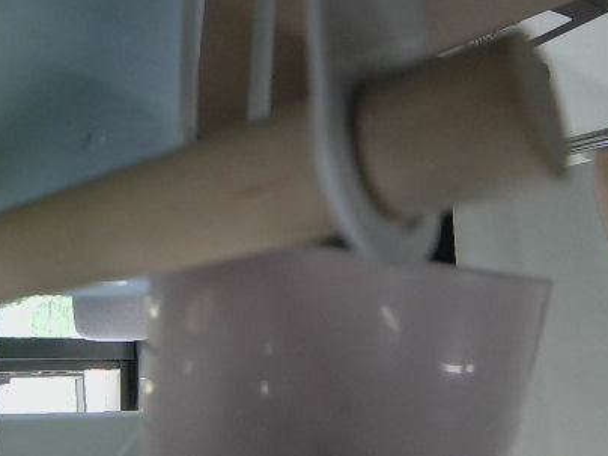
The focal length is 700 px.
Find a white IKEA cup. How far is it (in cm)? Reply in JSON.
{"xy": [334, 393], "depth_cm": 9.9}
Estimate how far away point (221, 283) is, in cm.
10.2
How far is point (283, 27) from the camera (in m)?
0.382
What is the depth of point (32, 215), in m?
0.087
